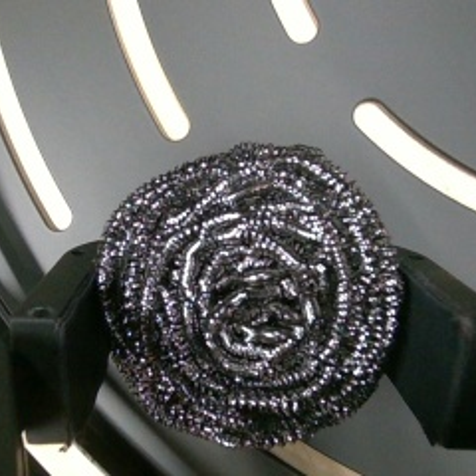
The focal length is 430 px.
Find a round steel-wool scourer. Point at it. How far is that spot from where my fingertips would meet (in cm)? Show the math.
Where the fingertips would meet: at (231, 262), depth ≈ 11.2 cm
Round steel-wool scourer: at (252, 286), depth ≈ 6.3 cm
Ahead = object depth − fingertip depth = 6.3 − 11.2 = -4.9 cm
Right of the fingertips ≈ -0.1 cm
Down from the fingertips ≈ 0.1 cm
Total distance = √(ahead² + right² + down²) = √((-4.9)² + (-0.1)² + 0.1²) = 4.9 cm
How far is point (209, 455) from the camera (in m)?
0.118
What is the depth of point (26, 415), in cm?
6.5
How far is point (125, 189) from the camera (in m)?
0.119
